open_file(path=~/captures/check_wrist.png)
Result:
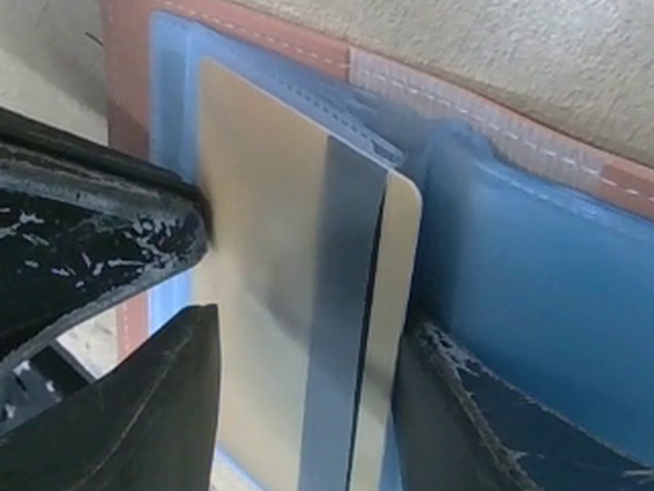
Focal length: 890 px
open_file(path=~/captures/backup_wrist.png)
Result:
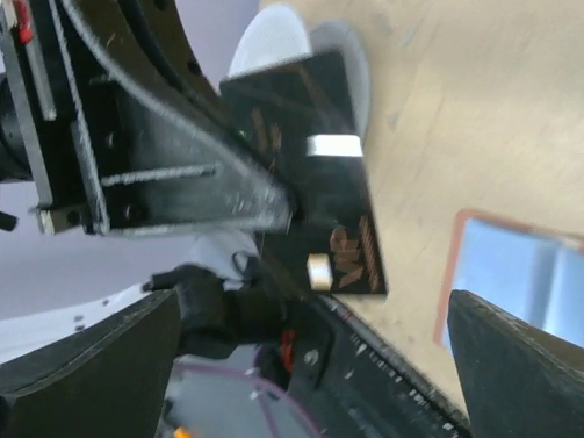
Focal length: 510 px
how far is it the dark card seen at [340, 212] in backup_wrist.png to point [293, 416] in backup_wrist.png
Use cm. 43.0cm
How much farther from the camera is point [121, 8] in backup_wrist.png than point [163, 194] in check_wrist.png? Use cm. 5.3cm
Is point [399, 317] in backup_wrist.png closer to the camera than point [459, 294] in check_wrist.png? Nope
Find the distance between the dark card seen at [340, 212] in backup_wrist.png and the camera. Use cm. 17.5cm
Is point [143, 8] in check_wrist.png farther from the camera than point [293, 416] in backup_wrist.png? Nope
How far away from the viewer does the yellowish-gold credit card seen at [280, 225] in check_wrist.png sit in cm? 15.2cm
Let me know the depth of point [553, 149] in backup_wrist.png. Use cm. 30.5cm
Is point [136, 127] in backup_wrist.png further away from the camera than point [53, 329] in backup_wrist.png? Nope
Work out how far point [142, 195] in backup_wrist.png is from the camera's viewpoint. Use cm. 21.1cm
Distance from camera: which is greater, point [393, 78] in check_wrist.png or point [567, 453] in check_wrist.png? Point [393, 78] in check_wrist.png
